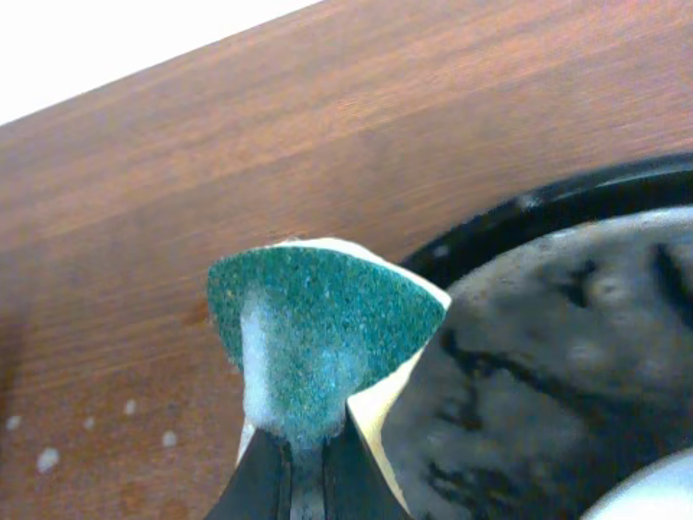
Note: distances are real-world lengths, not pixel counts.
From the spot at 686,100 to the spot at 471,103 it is 3.8 inches.
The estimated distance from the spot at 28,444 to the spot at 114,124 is 8.9 inches.
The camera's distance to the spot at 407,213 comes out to 9.1 inches.
